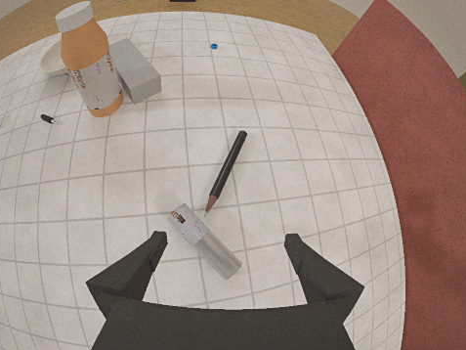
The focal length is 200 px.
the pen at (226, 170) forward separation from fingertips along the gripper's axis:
7.9 centimeters
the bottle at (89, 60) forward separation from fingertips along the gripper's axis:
3.5 centimeters
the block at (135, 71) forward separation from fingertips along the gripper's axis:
10.6 centimeters
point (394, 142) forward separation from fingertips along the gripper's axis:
22.3 centimeters
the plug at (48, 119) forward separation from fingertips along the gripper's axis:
7.4 centimeters
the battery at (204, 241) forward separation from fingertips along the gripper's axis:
3.1 centimeters
